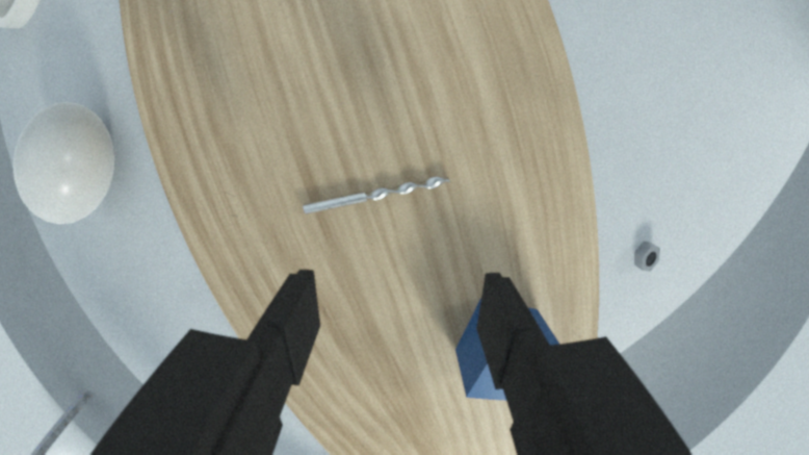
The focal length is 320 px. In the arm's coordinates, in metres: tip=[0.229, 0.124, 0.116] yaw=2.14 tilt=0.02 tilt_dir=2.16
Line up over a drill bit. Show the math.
Drill bit: at (370, 195)
Spot straight below the gripper: (398, 246)
Gap right in the image ~ -0.012 m
Gap up in the image ~ 0.026 m
Image right, in the arm's axes = (cos(yaw), sin(yaw)) = (cos(2.14), sin(2.14)) = (-0.539, 0.842)
Image up, in the arm's axes = (-sin(yaw), cos(yaw)) = (-0.842, -0.539)
Move = gap right * image right + gap up * image up = -0.012 * (-0.539, 0.842) + 0.026 * (-0.842, -0.539) = (-0.015, -0.024) m
Target = tip + move = (0.229, 0.124) + (-0.015, -0.024) = (0.214, 0.100) m
Length of the move = sqrt((-0.015)**2 + (-0.024)**2) = 0.028 m
Already lined up (within 0.02 m)? 0.028 >= 0.02, so no
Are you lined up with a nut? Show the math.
Nut: at (643, 253)
Spot straight below the gripper: (398, 246)
Gap right in the image ~ 0.145 m
Gap up in the image ~ -0.006 m
Image right, in the arm's axes = (cos(yaw), sin(yaw)) = (cos(2.14), sin(2.14)) = (-0.539, 0.842)
Image up, in the arm's axes = (-sin(yaw), cos(yaw)) = (-0.842, -0.539)
Move = gap right * image right + gap up * image up = 0.145 * (-0.539, 0.842) + (-0.006) * (-0.842, -0.539) = (-0.073, 0.125) m
Target = tip + move = (0.229, 0.124) + (-0.073, 0.125) = (0.156, 0.249) m
Length of the move = sqrt((-0.073)**2 + 0.125**2) = 0.145 m
Lined up (within 0.02 m)? 0.145 >= 0.02, so no
